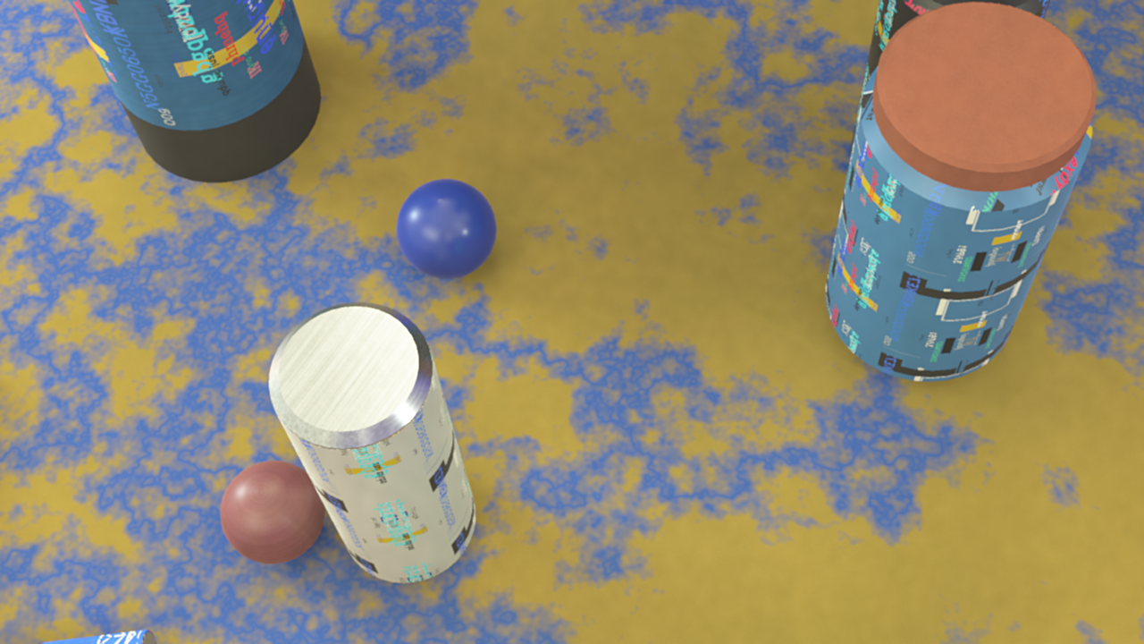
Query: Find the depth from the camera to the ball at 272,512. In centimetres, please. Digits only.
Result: 54.6
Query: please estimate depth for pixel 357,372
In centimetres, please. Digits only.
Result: 46.4
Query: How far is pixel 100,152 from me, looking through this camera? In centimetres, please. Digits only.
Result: 68.1
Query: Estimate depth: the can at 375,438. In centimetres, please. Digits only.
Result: 45.6
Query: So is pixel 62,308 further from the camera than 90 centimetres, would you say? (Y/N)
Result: N.
